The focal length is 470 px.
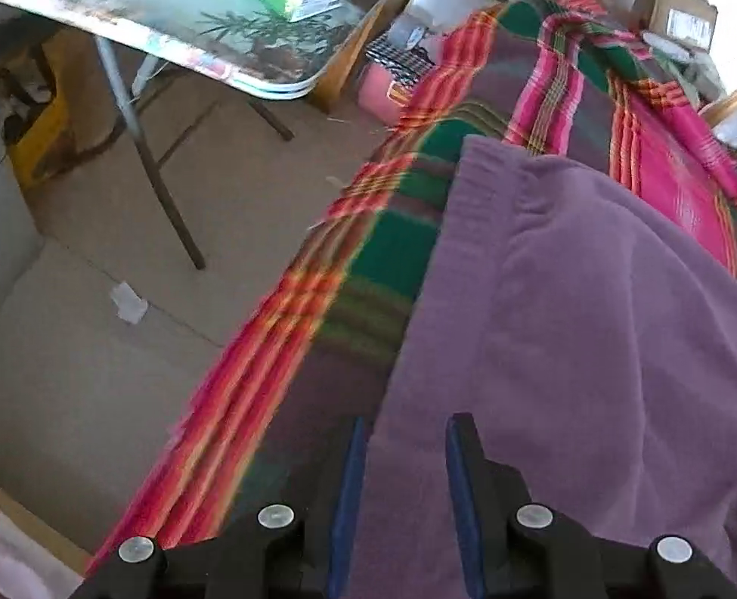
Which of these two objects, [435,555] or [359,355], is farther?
[359,355]

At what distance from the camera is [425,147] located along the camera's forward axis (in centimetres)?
22.7

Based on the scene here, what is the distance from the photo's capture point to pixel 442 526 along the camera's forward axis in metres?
0.133

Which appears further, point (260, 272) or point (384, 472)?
point (260, 272)

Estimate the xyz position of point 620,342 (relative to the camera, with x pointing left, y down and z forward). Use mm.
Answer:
(-99, 17, 164)

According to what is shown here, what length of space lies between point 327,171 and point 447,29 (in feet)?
1.633

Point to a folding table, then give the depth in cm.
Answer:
[261, 63], 37.8 cm

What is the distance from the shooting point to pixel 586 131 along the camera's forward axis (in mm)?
285

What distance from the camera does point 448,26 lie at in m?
1.068

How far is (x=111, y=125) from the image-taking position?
2.925 ft

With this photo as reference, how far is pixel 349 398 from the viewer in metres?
0.156

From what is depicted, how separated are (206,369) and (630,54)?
81.4 cm

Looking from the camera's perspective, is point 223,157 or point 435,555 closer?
point 435,555

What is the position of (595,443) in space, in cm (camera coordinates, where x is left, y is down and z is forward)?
(-8.1, 5.2, 14.8)

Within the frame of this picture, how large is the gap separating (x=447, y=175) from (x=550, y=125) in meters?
0.106

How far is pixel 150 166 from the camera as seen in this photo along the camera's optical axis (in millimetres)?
758

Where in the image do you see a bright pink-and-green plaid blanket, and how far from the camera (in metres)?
[382, 199], 0.207 metres

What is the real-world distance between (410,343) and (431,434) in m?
0.032

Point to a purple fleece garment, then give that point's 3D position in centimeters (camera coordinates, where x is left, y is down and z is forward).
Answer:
[600, 320], at (-9.1, 0.8, 16.7)

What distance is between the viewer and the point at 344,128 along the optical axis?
46.46 inches
